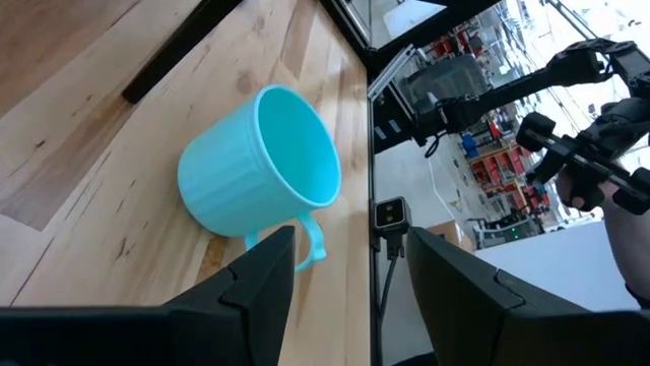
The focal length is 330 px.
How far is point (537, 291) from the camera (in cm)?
6.3
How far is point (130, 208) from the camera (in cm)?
20.5
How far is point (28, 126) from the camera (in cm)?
17.6
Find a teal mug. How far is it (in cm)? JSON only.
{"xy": [260, 166], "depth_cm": 18.7}
